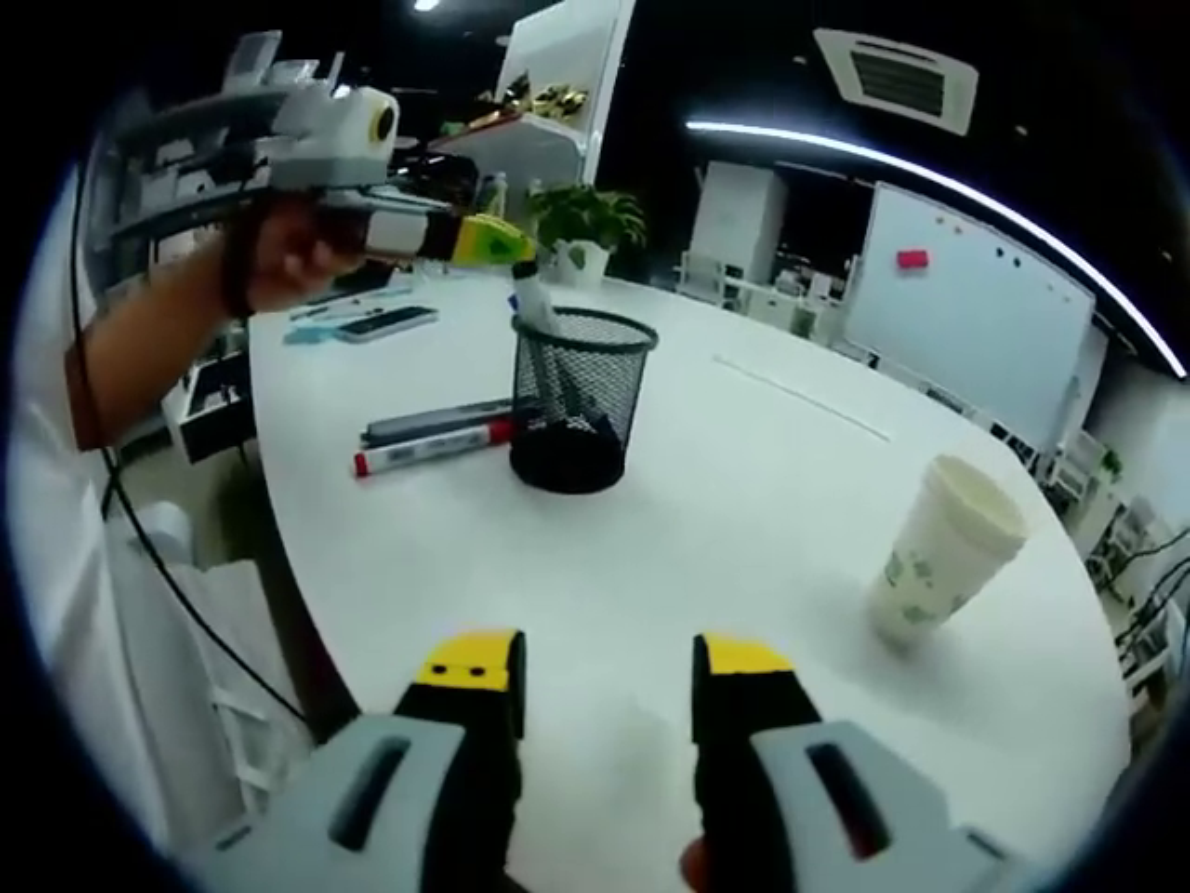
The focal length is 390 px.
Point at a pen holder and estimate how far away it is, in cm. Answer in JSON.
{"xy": [577, 382], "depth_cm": 20.4}
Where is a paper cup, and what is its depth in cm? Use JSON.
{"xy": [926, 553], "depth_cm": 13.9}
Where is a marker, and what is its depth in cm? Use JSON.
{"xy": [497, 432], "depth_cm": 27.4}
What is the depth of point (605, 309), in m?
0.803
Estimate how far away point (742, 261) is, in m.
5.024
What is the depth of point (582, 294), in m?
0.926
